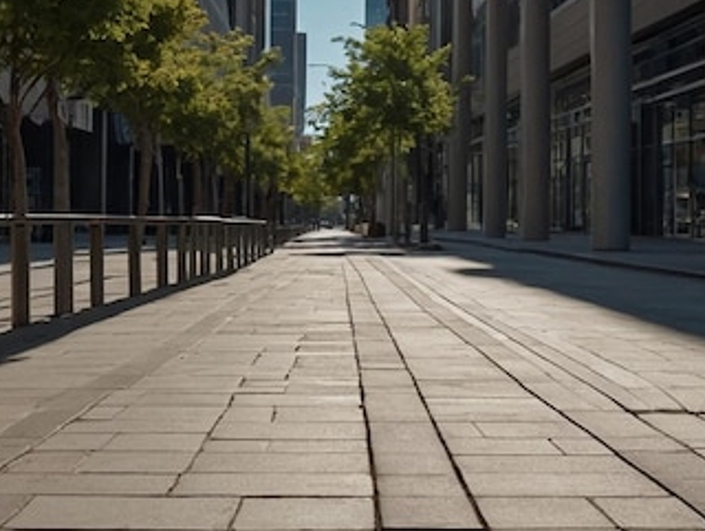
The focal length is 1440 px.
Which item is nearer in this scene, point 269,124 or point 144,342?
point 144,342

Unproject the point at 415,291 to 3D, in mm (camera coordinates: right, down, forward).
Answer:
(907, 385, 20880)

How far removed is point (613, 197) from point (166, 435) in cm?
2977

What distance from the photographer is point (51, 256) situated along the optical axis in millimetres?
13407

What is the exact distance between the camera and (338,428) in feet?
23.7

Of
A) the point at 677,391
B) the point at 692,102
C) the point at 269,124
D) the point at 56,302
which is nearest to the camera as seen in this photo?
the point at 677,391

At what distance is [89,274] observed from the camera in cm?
1511

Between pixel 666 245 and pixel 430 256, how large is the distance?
262 inches

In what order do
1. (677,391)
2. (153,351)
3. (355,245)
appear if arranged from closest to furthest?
(677,391) < (153,351) < (355,245)

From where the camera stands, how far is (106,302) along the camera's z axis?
1580cm

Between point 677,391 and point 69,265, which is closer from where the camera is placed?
point 677,391

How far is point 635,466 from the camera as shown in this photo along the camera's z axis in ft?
20.1

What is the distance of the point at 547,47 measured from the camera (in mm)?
46814

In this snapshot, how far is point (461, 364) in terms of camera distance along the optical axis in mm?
10550

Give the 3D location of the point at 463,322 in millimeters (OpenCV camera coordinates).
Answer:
(1131, 585, 14694)

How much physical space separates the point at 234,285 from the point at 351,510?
17.5 m

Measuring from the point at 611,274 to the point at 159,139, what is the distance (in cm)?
3638

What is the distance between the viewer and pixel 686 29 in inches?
1693

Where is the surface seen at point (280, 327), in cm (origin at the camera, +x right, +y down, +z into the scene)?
(-70, 60, 1402)

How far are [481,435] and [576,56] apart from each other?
47.8m

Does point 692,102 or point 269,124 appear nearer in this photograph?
point 692,102

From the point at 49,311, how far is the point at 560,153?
5351 centimetres

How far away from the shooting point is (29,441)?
6.72 meters
